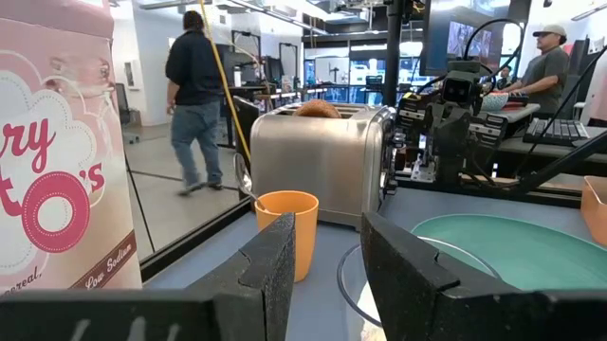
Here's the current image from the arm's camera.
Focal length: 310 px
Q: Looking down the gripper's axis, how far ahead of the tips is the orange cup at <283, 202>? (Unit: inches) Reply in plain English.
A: Looking down the gripper's axis, the fingertips are behind the orange cup at <283, 202> by 11.2 in.
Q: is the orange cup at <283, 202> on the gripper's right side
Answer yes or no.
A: No.
